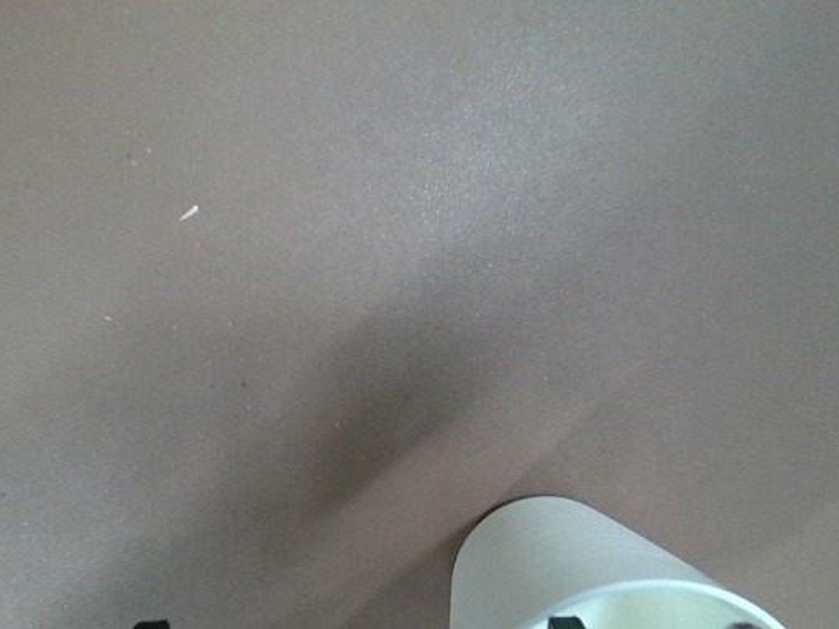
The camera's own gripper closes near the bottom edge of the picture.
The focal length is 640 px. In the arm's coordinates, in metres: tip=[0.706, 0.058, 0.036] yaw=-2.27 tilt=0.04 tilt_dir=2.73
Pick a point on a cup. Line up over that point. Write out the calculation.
Cup: pixel (549, 557)
Going straight down, the gripper lands at: (364, 567)
Gap right in the image ≈ 0.045 m
Gap up in the image ≈ 0.025 m
Image right, in the arm's axes = (cos(yaw), sin(yaw)) = (cos(-2.27), sin(-2.27)) = (-0.644, -0.765)
Image up, in the arm's axes = (-sin(yaw), cos(yaw)) = (0.765, -0.644)
Move = gap right × image right + gap up × image up = 0.045 × (-0.644, -0.765) + 0.025 × (0.765, -0.644) = (-0.010, -0.051) m
New position = tip + move = (0.706, 0.058) + (-0.010, -0.051) = (0.696, 0.007) m
Distance to move = √((-0.010)² + (-0.051)²) = 0.052 m
Lined up to begin with (within 0.02 m)? 0.052 ≥ 0.02, so no
